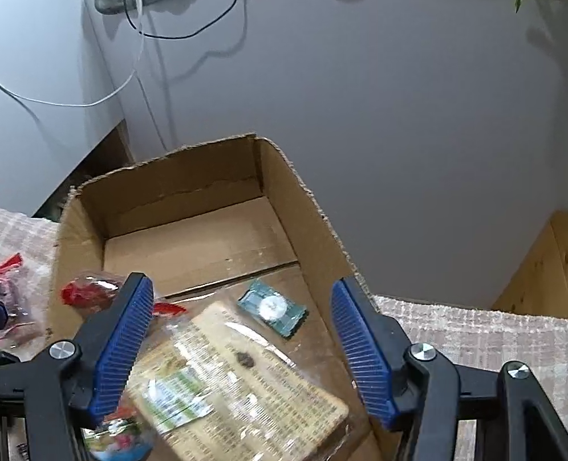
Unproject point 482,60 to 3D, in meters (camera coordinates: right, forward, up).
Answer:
(0.314, 0.428, 0.245)

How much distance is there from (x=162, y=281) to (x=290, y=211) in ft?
0.362

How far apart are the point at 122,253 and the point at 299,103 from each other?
419mm

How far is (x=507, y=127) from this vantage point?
0.494 metres

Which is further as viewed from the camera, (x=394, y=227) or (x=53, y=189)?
(x=394, y=227)

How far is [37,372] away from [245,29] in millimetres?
563

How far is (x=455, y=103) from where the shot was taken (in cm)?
49.6

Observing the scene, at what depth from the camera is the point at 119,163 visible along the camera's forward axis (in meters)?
0.775

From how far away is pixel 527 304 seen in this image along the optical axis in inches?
25.15

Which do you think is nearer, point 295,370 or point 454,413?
point 454,413

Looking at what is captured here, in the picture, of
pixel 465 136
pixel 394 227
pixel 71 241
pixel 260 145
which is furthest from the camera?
pixel 394 227

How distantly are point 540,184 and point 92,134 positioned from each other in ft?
2.986

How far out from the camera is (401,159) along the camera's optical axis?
1.974 feet

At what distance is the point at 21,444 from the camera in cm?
16.1

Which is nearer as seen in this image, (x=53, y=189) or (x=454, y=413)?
(x=454, y=413)

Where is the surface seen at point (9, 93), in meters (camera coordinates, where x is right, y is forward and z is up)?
(-0.436, 0.402, 0.211)

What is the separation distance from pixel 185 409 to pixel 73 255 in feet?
0.468

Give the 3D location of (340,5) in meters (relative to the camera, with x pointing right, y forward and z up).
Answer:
(0.092, 0.433, 0.323)

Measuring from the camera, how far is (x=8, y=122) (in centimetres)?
41.6

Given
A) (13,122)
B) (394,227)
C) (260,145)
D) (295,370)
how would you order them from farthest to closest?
(394,227), (13,122), (260,145), (295,370)

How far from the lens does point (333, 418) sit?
15.5 centimetres

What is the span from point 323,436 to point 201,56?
0.595m

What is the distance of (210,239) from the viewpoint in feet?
0.918
